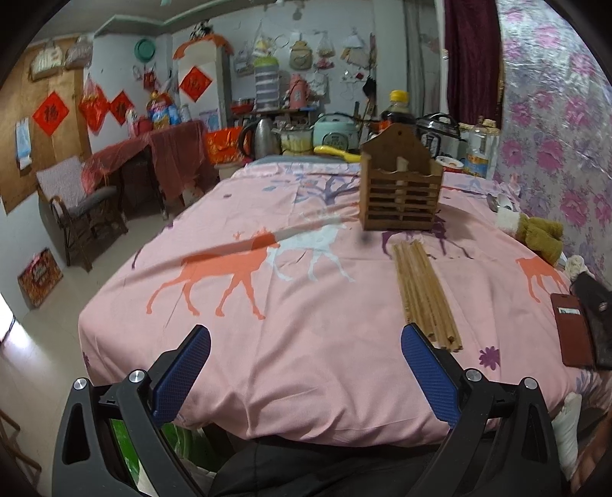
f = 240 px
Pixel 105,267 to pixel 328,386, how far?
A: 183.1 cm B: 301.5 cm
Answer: A
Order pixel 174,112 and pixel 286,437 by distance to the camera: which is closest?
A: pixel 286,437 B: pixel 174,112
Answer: A
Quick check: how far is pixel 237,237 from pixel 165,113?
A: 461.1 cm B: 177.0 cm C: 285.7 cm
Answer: B
